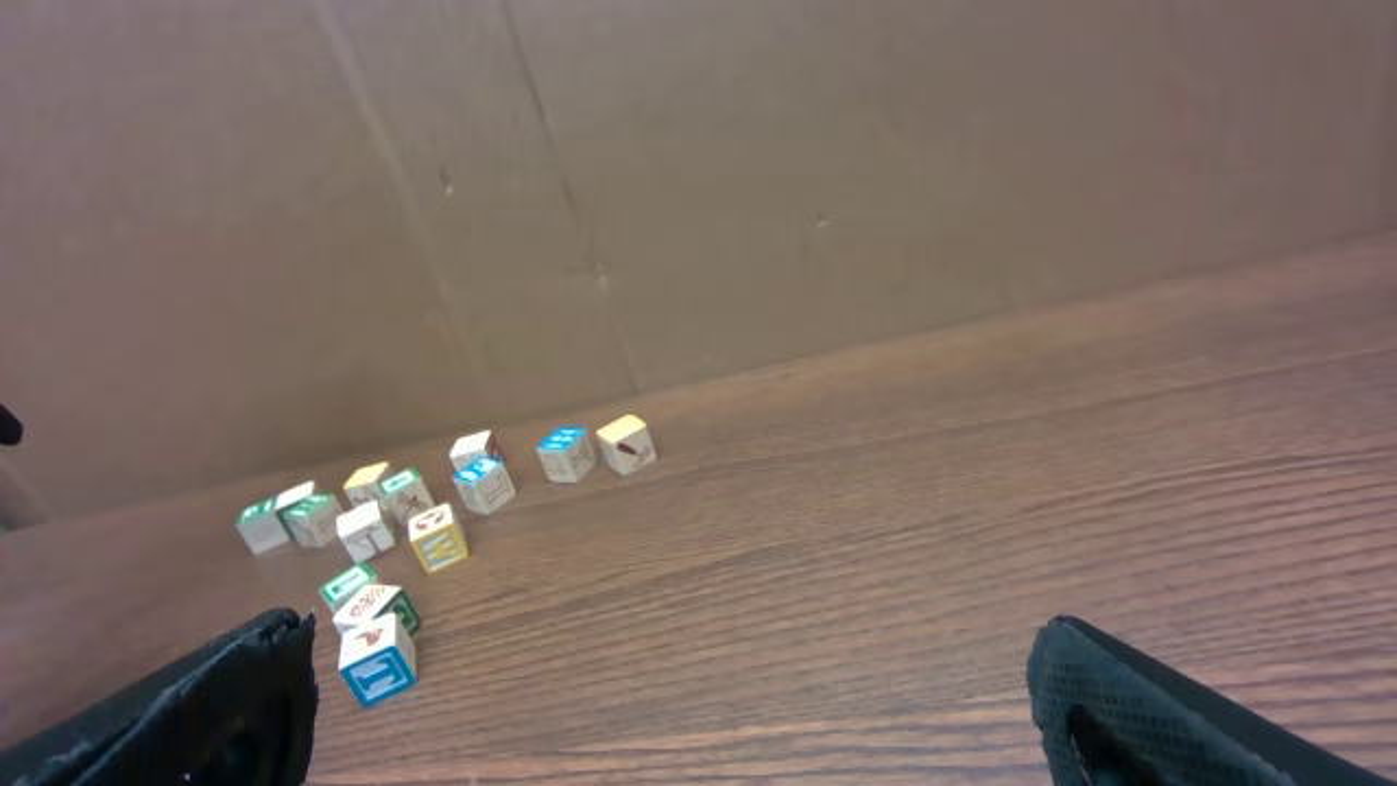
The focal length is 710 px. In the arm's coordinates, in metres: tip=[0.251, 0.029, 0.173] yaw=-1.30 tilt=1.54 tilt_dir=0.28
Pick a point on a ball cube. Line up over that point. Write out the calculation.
Ball cube: pixel (564, 448)
Where the gripper would land: below the picture
Gap right in the picture ~ -0.148 m
Gap up in the picture ~ 0.384 m
Picture right, in the arm's axes = (cos(yaw), sin(yaw)) = (cos(-1.30), sin(-1.30)) = (0.267, -0.964)
Picture up, in the arm's axes = (-sin(yaw), cos(yaw)) = (0.964, 0.267)
Move = gap right * picture right + gap up * picture up = -0.148 * (0.267, -0.964) + 0.384 * (0.964, 0.267) = (0.331, 0.245) m
Target = tip + move = (0.251, 0.029) + (0.331, 0.245) = (0.582, 0.274) m
Length of the move = sqrt(0.331**2 + 0.245**2) = 0.412 m
Already lined up (within 0.02 m)? 0.412 >= 0.02, so no
